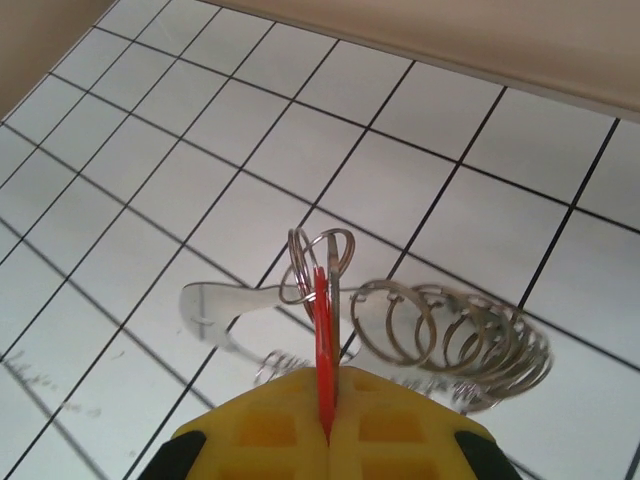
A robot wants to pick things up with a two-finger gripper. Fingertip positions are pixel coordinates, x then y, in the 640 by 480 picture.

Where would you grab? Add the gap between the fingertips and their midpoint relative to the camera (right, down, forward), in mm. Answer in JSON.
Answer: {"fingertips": [[409, 331], [451, 323]], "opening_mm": 33, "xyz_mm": [88, 66, 313]}

